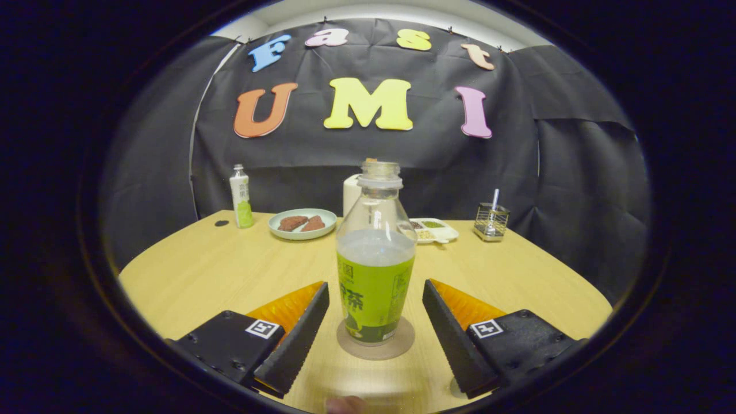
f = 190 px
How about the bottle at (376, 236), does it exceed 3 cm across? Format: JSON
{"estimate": true}

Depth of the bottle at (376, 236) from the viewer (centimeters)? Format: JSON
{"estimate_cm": 12.2}

